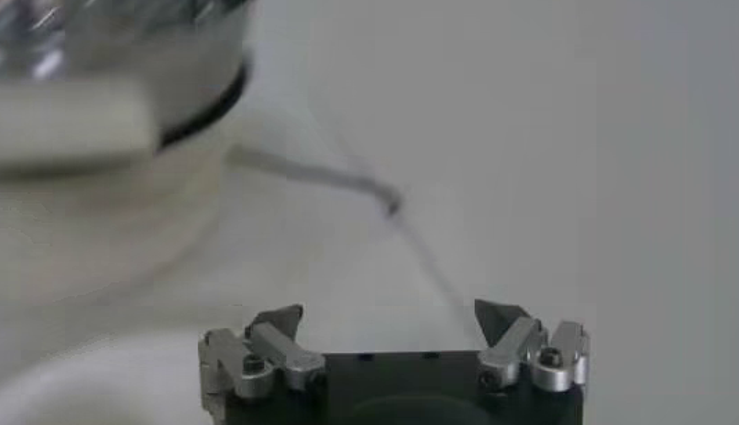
| the spot at pixel (253, 363) depth value (millimeters) | 153 |
| the spot at pixel (85, 360) distance from viewpoint (millimeters) | 304 |
| est. distance the spot at pixel (85, 360) to the spot at pixel (385, 154) (millimeters) | 364 |
| the spot at pixel (62, 317) z-depth (millimeters) | 324 |
| which farther the spot at pixel (241, 218) vs the spot at pixel (74, 357) | spot at pixel (241, 218) |
| the spot at pixel (227, 252) depth (millimeters) | 401 |
| distance camera to the spot at pixel (385, 154) (millimeters) | 553 |
| true distance the spot at pixel (74, 357) to the spot at pixel (241, 218) (millimeters) | 172 |
